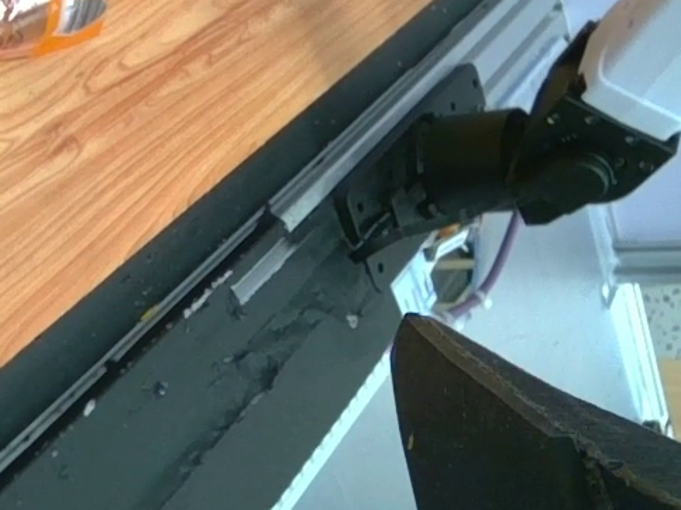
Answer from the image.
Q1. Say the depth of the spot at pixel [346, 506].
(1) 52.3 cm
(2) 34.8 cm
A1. 1

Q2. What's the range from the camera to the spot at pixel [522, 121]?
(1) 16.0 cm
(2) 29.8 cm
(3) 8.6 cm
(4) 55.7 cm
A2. 4

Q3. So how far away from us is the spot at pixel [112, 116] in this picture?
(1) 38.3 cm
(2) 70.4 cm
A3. 1

